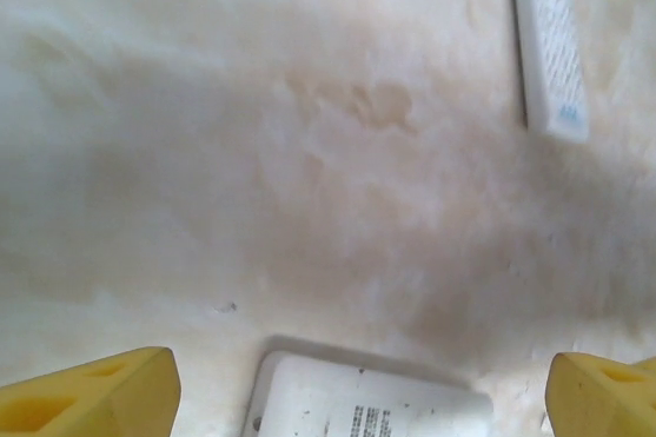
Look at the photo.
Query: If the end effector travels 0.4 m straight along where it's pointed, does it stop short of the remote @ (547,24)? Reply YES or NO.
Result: NO.
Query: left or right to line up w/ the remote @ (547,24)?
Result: Right.
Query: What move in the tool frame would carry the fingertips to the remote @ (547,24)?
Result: Right: 0.124 m; up: 0.045 m; forward: 0.266 m.
